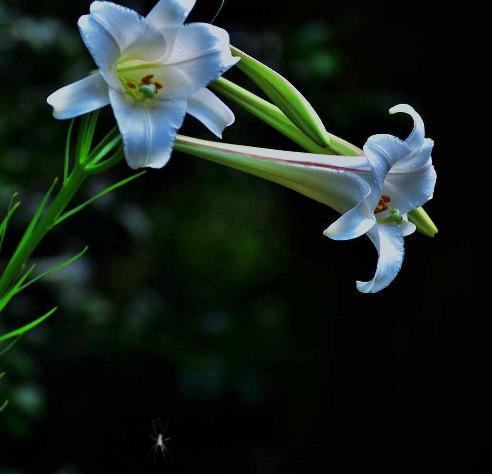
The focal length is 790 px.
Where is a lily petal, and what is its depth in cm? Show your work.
Pixel: (195, 59)
Endpoints: (165, 94), (223, 29)
Apparent span = √((223 - 165)² + (94 - 29)²) = 87 px
Physical span ≈ 4.5 cm
Depth = focal length · physical span / apparent span = 790 · 4.5 / 87 = 40.9 cm
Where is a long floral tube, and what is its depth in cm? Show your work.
Pixel: (348, 186)
Endpoints: (177, 139), (424, 202)
Apparent span = √((424 - 177)² + (202 - 139)²) = 255 px
Physical span ≈ 14.8 cm
Depth = focal length · physical span / apparent span = 790 · 14.8 / 255 = 45.9 cm
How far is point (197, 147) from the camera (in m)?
0.461
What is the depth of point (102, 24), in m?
0.392
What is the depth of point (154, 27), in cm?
40.9
